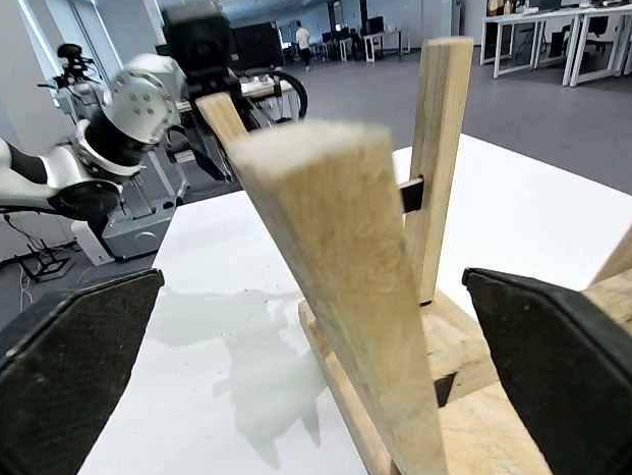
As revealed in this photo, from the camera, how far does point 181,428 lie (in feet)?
0.886

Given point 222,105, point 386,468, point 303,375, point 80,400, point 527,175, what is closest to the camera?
point 80,400

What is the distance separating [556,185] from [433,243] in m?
0.408

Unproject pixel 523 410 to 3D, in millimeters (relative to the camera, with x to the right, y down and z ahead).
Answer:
(47, 39, 68)

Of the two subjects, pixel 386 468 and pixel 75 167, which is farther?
pixel 75 167

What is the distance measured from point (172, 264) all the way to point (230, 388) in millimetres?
303

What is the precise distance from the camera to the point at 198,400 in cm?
29.1

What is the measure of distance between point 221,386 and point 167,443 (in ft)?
0.204

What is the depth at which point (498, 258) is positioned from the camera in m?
0.370

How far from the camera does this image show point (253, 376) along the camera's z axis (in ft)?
0.985

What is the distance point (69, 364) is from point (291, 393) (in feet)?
0.804

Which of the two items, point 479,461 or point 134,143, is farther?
point 134,143

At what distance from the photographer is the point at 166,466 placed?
0.244 m

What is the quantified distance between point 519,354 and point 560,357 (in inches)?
0.48

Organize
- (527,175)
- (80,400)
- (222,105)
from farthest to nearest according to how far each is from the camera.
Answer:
1. (527,175)
2. (222,105)
3. (80,400)

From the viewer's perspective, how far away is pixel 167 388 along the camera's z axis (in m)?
0.311

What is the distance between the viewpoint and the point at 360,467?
0.213 m

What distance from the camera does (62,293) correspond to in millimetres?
68

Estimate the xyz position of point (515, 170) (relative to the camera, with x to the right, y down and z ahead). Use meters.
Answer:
(0.345, -0.114, 0.545)

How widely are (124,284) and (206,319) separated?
0.332 metres

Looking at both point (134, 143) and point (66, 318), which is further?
point (134, 143)

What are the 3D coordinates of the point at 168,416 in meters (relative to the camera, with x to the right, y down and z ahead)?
(-0.140, 0.170, 0.283)

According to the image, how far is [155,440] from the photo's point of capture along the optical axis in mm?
266
